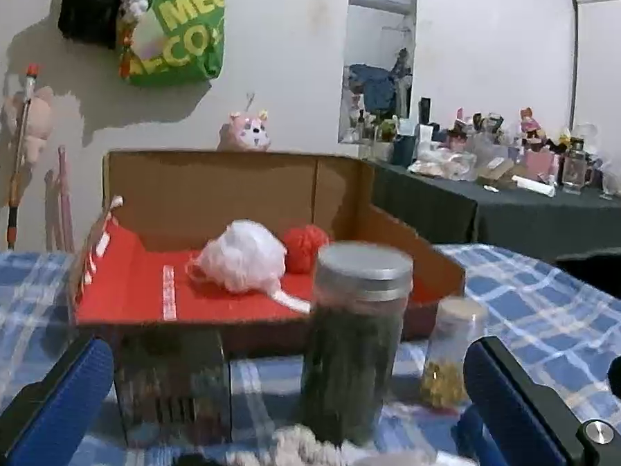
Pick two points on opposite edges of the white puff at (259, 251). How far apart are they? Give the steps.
Physical size: about 7.0 cm
Edge pixels: (248, 291), (267, 228)
Size in pixels = sqrt((267 - 248)^2 + (291 - 228)^2) = 66 px
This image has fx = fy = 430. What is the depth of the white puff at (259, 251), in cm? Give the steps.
Distance from the camera = focal length * physical size / size in pixels = 430 * 7.0 / 66 = 45.6 cm
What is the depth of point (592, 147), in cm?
166.0
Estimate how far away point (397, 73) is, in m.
1.516
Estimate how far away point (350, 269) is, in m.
0.221
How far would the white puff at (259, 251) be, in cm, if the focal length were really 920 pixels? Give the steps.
Distance from the camera = focal length * physical size / size in pixels = 920 * 7.0 / 66 = 97.6 cm
